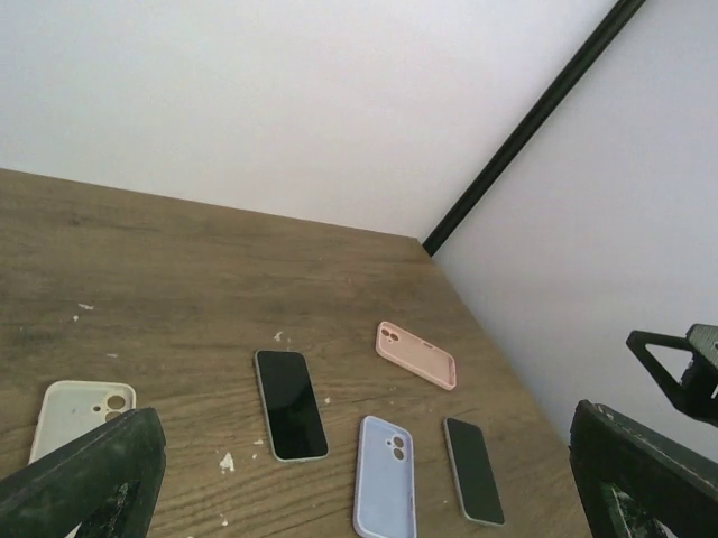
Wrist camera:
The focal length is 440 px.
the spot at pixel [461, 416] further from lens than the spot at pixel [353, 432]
yes
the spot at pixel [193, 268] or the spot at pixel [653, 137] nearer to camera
spot at pixel [193, 268]
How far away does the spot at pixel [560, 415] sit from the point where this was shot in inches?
33.3
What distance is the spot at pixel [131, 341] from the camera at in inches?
19.2
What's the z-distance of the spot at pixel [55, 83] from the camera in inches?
20.7
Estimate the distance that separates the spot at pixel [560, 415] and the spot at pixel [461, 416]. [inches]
10.9
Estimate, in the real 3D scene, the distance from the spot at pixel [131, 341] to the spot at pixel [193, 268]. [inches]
6.2
